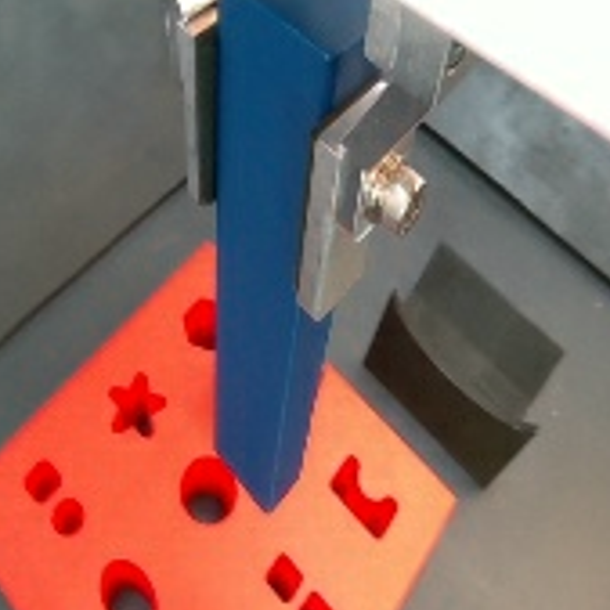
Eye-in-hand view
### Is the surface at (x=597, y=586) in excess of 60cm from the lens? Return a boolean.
false

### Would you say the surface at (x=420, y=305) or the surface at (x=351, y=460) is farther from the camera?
the surface at (x=420, y=305)

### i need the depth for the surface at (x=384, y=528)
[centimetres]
roughly 38.5cm

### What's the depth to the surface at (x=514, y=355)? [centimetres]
roughly 49.3cm

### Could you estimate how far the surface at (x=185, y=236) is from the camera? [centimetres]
roughly 50.5cm

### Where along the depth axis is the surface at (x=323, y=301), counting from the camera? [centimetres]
roughly 14.0cm

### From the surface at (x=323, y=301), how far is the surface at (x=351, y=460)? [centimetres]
roughly 26.4cm

